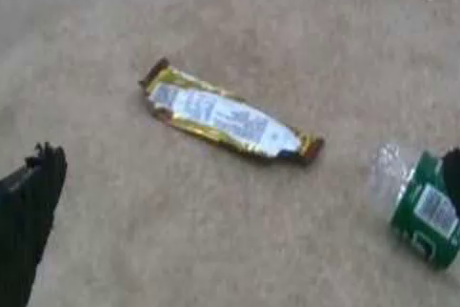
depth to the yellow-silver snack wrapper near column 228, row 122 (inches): 19.3
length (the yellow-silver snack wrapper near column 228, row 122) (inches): 8.1
